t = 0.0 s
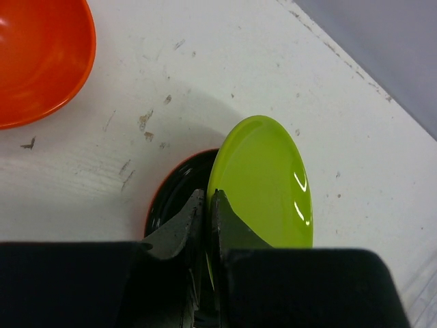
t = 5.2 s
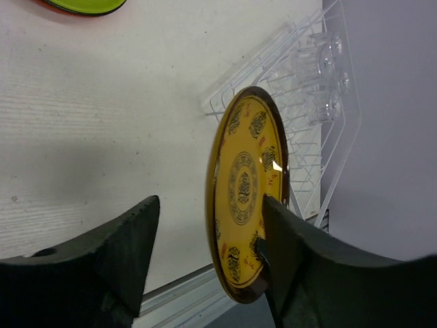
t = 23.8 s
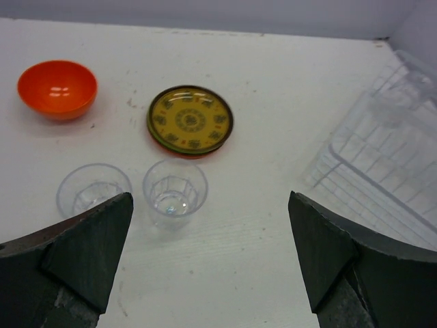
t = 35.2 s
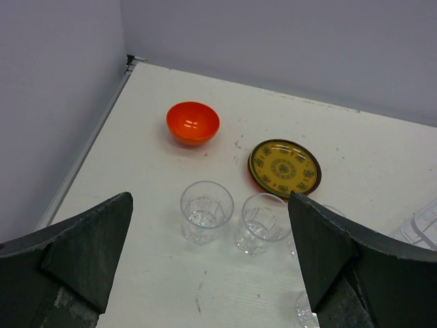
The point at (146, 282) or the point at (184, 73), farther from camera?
the point at (184, 73)
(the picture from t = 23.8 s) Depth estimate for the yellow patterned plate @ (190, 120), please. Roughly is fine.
19 inches
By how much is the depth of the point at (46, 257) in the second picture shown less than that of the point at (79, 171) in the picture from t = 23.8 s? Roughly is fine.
11 inches
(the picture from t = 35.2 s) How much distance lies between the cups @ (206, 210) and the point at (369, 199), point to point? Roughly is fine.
15 inches
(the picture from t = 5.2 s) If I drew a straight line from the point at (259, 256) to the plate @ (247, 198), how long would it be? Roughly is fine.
2 inches
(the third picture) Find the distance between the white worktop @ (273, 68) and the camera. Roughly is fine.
26 inches
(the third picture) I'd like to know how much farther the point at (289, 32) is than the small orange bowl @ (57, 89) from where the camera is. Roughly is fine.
12 inches
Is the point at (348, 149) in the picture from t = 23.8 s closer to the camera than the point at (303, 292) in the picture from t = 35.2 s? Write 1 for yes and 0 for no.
0
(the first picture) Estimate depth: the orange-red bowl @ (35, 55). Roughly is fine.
7 inches
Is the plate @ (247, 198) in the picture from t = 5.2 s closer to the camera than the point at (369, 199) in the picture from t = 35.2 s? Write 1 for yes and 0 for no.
1
